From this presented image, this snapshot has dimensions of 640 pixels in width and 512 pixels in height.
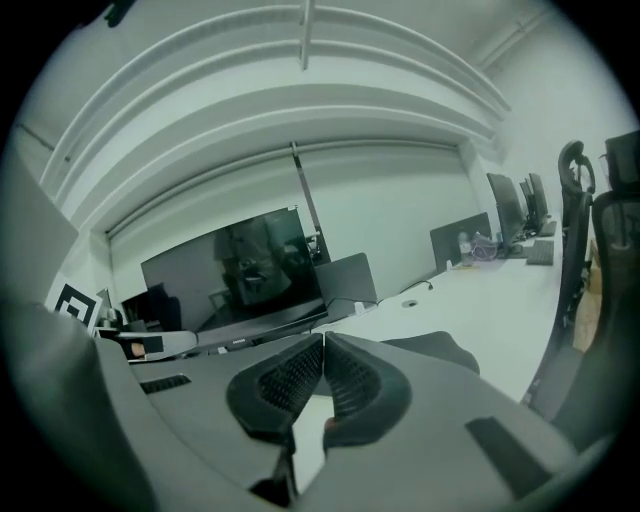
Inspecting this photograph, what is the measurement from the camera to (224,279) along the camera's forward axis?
42.3 cm

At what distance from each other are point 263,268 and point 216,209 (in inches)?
28.15

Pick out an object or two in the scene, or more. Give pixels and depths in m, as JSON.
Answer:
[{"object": "mat", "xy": [432, 350], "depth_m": 0.300}]

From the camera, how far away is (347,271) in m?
0.63

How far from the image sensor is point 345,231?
94.9cm

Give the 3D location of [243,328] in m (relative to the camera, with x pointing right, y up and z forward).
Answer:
(-0.258, -0.227, 0.437)

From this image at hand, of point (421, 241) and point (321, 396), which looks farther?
point (421, 241)

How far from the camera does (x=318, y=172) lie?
94.1cm

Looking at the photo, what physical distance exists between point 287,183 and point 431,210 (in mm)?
1146

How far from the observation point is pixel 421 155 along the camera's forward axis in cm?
111.2

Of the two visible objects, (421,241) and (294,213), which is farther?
(421,241)

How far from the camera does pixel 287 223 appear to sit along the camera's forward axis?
45.8cm

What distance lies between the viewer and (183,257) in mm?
395

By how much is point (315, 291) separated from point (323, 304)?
0.05 m

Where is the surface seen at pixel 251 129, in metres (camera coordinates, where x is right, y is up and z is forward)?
(-0.404, 0.731, 0.660)

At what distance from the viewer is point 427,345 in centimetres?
32.4

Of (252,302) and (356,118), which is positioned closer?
(252,302)

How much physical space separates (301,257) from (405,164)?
1.25 m
